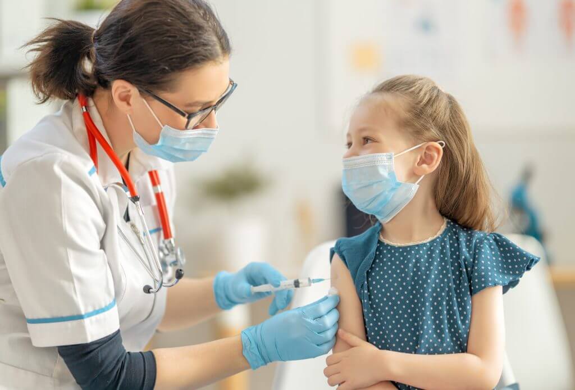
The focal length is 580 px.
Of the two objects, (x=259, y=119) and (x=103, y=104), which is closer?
(x=103, y=104)

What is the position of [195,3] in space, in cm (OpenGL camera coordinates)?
(-20, 41, -126)

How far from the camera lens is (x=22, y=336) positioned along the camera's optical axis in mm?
1229

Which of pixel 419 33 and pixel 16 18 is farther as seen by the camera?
pixel 419 33

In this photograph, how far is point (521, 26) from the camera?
2.85 m

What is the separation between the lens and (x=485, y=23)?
285 cm

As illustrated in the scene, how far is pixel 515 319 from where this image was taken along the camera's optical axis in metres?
1.65

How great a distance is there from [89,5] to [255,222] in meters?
1.24

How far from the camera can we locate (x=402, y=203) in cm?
129

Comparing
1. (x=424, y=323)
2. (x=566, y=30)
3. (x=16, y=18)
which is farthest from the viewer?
(x=566, y=30)

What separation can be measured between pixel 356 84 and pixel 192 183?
38.1 inches

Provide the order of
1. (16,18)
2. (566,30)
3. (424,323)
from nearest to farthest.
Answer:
(424,323), (16,18), (566,30)

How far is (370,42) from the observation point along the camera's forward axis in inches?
114

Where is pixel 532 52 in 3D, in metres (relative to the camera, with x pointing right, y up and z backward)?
(1.21, 0.70, -2.86)

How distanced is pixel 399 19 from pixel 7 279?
227 cm

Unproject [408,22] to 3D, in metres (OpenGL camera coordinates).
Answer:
(0.60, 0.85, -2.88)

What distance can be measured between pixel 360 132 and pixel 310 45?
5.76 ft

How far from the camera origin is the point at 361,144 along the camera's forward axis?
1.29m

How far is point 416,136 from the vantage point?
1283 millimetres

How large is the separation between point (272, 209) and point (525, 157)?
4.25 feet

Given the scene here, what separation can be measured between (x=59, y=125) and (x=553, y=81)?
2447 millimetres

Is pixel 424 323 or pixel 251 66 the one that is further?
pixel 251 66

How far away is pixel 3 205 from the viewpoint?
1151mm
